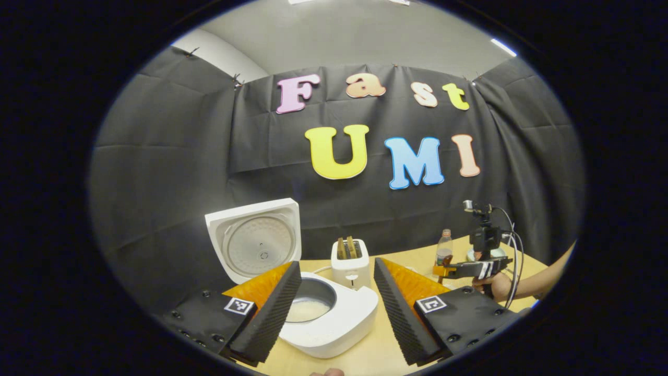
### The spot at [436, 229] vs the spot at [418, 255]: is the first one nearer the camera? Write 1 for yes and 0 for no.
0

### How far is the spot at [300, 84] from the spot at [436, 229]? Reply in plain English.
The direct distance between the spot at [300, 84] and the spot at [436, 229] works out to 137.4 cm.

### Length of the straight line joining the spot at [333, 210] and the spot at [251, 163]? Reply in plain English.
The distance separating the spot at [333, 210] and the spot at [251, 163] is roughly 57.4 cm.

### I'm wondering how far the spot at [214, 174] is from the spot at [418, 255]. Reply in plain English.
Taking depth into account, the spot at [418, 255] and the spot at [214, 174] are 122.1 cm apart.

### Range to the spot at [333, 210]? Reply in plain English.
The range from the camera to the spot at [333, 210] is 90.4 cm.

